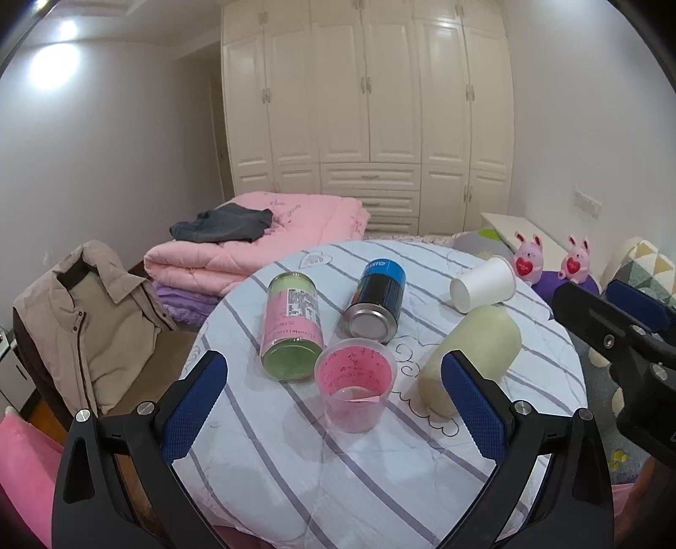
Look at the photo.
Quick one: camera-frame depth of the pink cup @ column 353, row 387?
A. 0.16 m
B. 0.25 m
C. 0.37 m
B. 0.25 m
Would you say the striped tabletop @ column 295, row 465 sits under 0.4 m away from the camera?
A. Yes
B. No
A. Yes
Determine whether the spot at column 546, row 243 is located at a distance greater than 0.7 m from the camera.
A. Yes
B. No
A. Yes
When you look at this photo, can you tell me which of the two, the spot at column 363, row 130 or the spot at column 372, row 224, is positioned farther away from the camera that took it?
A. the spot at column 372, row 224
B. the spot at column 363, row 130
A. the spot at column 372, row 224
